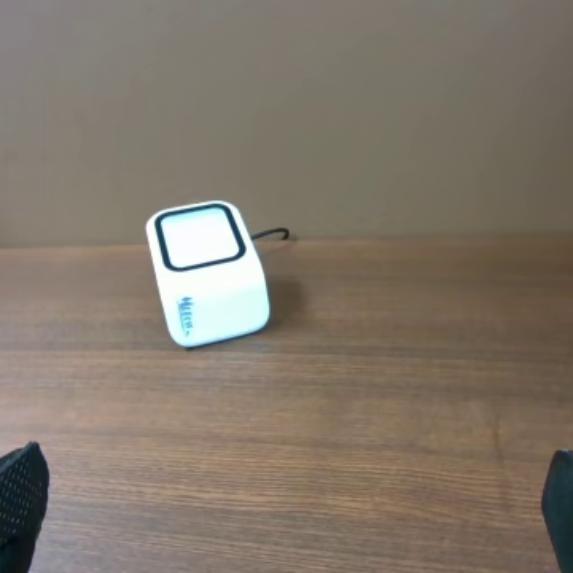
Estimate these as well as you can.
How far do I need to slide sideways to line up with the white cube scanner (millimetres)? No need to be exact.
73 millimeters to the left
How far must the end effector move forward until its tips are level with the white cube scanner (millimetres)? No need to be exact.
321 millimeters
